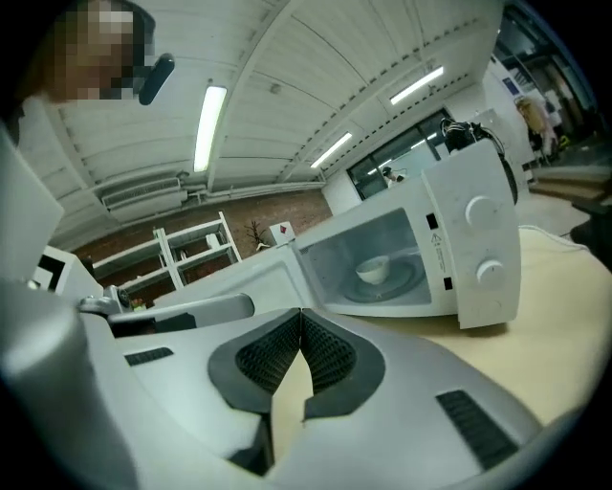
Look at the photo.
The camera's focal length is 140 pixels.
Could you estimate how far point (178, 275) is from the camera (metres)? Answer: roughly 1.7 m
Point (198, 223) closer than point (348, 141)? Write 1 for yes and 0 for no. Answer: 1
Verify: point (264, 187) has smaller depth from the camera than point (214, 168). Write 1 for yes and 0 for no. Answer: 0
